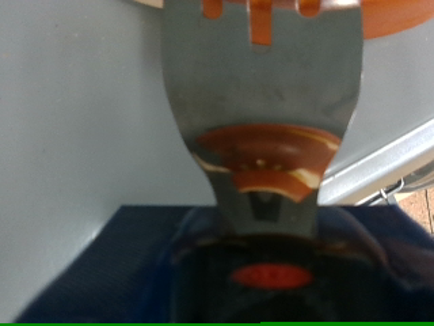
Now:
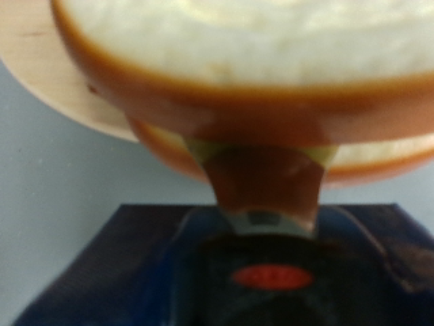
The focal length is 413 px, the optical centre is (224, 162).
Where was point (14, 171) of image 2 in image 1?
[52, 48]
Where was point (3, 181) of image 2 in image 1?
[42, 57]
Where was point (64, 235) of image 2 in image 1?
[101, 106]
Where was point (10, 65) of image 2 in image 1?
out of view
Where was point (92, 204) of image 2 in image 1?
[127, 78]
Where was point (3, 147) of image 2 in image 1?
[41, 26]
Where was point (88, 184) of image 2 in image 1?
[122, 59]
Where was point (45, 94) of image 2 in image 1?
out of view
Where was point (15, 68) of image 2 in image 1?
out of view
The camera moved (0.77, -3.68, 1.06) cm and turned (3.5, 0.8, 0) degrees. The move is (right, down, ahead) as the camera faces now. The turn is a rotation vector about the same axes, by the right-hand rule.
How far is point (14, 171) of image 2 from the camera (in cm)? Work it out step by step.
Same point in image 1: (52, 48)
Lens distortion: small
Without the rotation = (52, 48) rotated by (-3.5, -0.8, 0) degrees = (48, 74)
Disparity in y = 74 - 171 = -97 px
Pixels from centre = 74 - 162 = -88 px
Depth = (focal length * move down - pixels from centre * move ahead) / disparity = (413 * (-3.68) - (-88) * 1.06) / (-97) = (-1519.84 - (-93.28)) / (-97) = -1426.56 / (-97) = 14.7 cm
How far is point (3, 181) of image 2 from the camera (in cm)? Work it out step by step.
Same point in image 1: (42, 57)
Lens distortion: small
Without the rotation = (42, 57) rotated by (-3.5, -0.8, 0) degrees = (38, 83)
Disparity in y = 83 - 181 = -98 px
Pixels from centre = 83 - 162 = -79 px
Depth = (focal length * move down - pixels from centre * move ahead) / disparity = (413 * (-3.68) - (-79) * 1.06) / (-98) = (-1519.84 - (-83.74)) / (-98) = -1436.1 / (-98) = 14.7 cm
